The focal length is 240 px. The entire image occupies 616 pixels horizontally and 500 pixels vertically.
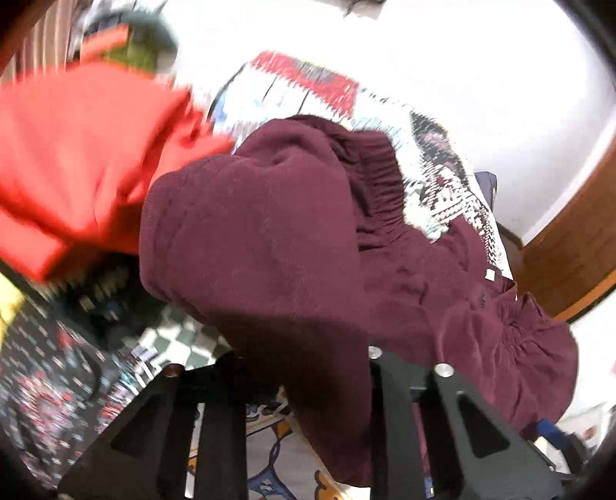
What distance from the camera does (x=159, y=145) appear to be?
125mm

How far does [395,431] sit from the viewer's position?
0.140 ft

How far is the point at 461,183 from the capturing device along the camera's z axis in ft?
1.224

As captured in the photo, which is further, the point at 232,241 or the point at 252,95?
the point at 252,95

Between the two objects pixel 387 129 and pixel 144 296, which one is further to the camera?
pixel 387 129

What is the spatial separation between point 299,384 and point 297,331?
0.020 m

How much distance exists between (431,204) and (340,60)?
1041 mm

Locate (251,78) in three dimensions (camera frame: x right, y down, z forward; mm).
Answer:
(-96, -290, 319)

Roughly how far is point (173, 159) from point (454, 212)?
0.397 m

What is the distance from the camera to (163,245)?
0.070 metres

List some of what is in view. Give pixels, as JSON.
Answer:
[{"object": "red clothing", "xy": [81, 162]}]

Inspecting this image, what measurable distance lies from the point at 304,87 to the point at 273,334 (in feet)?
1.476

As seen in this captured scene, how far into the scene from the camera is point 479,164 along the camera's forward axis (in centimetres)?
113.4

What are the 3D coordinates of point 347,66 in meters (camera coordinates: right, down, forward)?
(0.197, -0.914, 0.916)

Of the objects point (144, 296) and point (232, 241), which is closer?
point (232, 241)

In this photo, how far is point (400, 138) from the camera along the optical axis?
1.324 feet

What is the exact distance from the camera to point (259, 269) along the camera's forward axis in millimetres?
66

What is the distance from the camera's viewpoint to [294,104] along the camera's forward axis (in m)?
0.349
